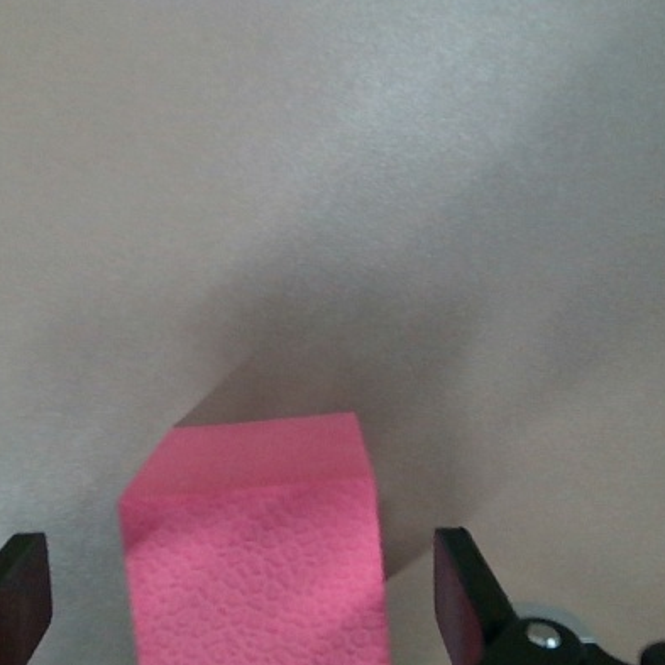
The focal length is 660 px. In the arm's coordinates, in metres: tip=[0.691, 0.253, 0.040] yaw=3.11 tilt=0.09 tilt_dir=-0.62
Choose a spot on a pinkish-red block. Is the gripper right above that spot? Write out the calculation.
Pinkish-red block: pixel (258, 569)
Where the gripper would land: (243, 538)
Error right in the image ≈ 0.005 m
Error up in the image ≈ 0.000 m
Image right, in the arm's axes = (cos(yaw), sin(yaw)) = (cos(3.11), sin(3.11)) = (-1.000, 0.032)
Image up, in the arm's axes = (-sin(yaw), cos(yaw)) = (-0.032, -1.000)
Move = error right × image right + error up × image up = 0.005 × (-1.000, 0.032) + 0.000 × (-0.032, -1.000) = (-0.005, 0.000) m
Target = tip + move = (0.691, 0.253) + (-0.005, 0.000) = (0.686, 0.253) m
Length of the move = √((-0.005)² + 0.000²) = 0.005 m
Lined up (within 0.02 m)? 0.005 < 0.02, so yes
